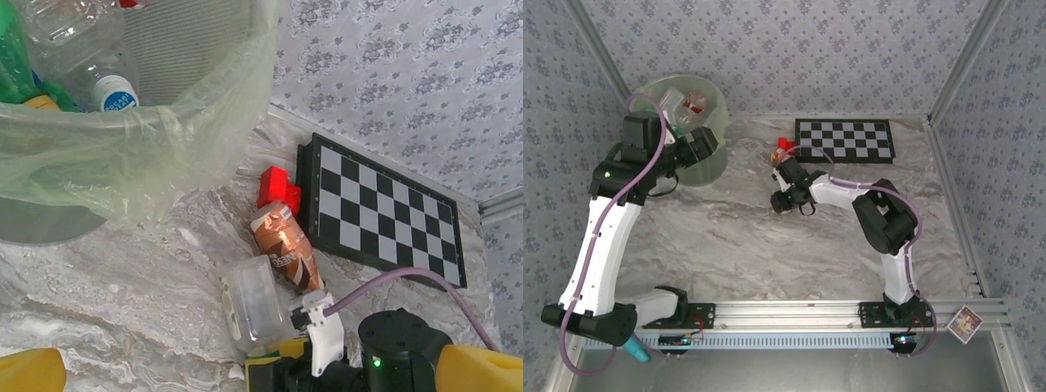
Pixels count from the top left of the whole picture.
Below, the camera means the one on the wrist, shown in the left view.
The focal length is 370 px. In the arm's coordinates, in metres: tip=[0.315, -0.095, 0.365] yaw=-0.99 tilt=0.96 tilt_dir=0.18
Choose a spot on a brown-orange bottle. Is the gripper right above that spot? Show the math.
Brown-orange bottle: pixel (289, 251)
Where the gripper would land: (81, 383)
Offset right in the image ≈ 0.220 m
Offset up in the image ≈ 0.159 m
Image right, in the arm's axes = (cos(yaw), sin(yaw)) = (cos(-0.99), sin(-0.99)) = (0.549, -0.836)
Image up, in the arm's axes = (-sin(yaw), cos(yaw)) = (0.836, 0.549)
Move = offset right · image right + offset up · image up = 0.220 · (0.549, -0.836) + 0.159 · (0.836, 0.549) = (0.254, -0.097) m
Target = tip + move = (0.315, -0.095) + (0.254, -0.097) = (0.569, -0.192) m
Length of the move = √(0.254² + (-0.097)²) = 0.272 m
Lined up (within 0.02 m)? 0.272 ≥ 0.02, so no
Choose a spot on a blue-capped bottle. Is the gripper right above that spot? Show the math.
Blue-capped bottle: pixel (111, 90)
Where the gripper would land: (81, 383)
Offset right in the image ≈ -0.034 m, ignoring height (the point only appears right of the landing spot because of the viewpoint)
Offset up in the image ≈ 0.194 m
Image right, in the arm's axes = (cos(yaw), sin(yaw)) = (cos(-0.99), sin(-0.99)) = (0.549, -0.836)
Image up, in the arm's axes = (-sin(yaw), cos(yaw)) = (0.836, 0.549)
Move = offset right · image right + offset up · image up = -0.034 · (0.549, -0.836) + 0.194 · (0.836, 0.549) = (0.144, 0.135) m
Target = tip + move = (0.315, -0.095) + (0.144, 0.135) = (0.459, 0.040) m
Length of the move = √(0.144² + 0.135²) = 0.197 m
Lined up (within 0.02 m)? 0.197 ≥ 0.02, so no
